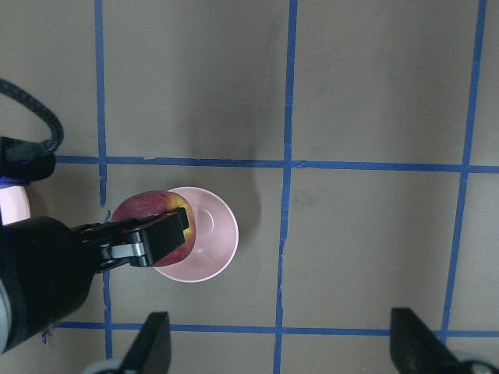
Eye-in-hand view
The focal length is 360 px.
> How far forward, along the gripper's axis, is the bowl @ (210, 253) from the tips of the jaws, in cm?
33.1 centimeters
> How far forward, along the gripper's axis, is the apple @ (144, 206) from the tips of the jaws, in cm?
18.0 centimeters
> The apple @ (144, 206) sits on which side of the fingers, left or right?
left
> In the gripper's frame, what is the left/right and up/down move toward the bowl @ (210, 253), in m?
left by 0.070 meters, then down by 0.067 meters
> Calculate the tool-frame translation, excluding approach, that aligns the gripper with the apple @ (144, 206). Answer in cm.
left by 11.3 centimeters, then up by 2.2 centimeters
